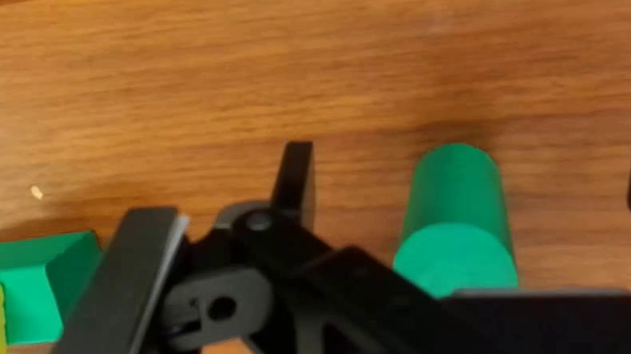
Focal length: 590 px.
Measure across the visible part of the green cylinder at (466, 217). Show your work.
Actual size ~ 2.9 cm
Opposite edges: (404, 226), (506, 212)
Apparent size = sqrt((506 - 404)**2 + (226 - 212)**2) = 103 px
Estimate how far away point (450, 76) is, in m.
0.191
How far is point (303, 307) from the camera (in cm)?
9.4
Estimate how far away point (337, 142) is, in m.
0.202
